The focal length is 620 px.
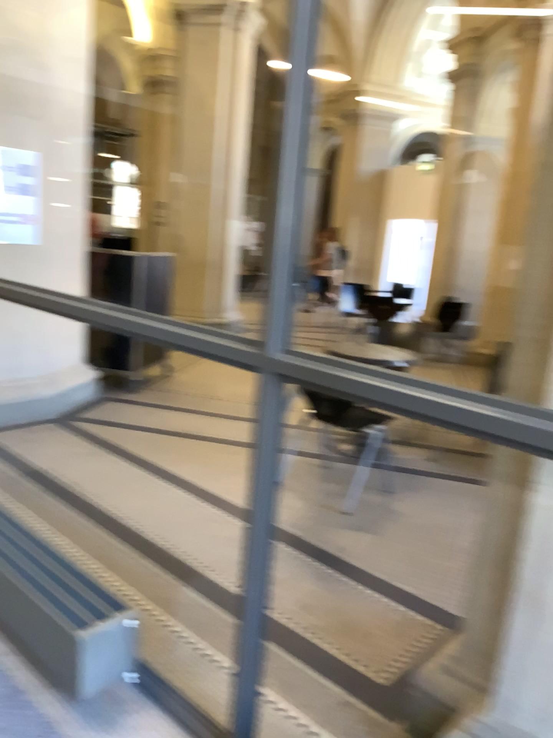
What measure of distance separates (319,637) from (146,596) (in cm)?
71

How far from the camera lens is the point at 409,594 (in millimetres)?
2615

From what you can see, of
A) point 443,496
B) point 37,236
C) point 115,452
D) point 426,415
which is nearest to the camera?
point 426,415

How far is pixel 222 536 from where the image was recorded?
9.77 feet

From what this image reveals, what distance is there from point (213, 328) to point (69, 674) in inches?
42.7

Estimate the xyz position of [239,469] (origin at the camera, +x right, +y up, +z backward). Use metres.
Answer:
(-0.24, -0.63, -3.80)

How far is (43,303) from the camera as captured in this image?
2.10m

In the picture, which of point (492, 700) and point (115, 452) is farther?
point (115, 452)

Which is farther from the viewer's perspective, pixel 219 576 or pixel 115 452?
pixel 115 452

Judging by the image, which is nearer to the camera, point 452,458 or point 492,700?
point 492,700

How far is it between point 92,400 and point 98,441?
0.85 metres

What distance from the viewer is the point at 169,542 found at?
290 cm

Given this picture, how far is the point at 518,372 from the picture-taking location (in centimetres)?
171

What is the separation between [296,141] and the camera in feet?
4.38

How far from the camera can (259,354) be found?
4.77ft

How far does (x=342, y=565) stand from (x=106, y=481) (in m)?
1.46

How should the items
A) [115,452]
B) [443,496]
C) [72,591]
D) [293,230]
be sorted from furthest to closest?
1. [115,452]
2. [443,496]
3. [72,591]
4. [293,230]

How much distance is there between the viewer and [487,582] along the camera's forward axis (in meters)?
1.74

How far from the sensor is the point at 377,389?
1234mm

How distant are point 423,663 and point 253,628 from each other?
91 cm

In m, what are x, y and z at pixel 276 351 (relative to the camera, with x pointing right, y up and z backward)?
(0.00, 0.03, -1.41)

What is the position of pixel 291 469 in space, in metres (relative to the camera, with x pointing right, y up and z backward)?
(0.08, -0.65, -3.90)

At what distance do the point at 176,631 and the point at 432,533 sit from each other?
1.47 metres
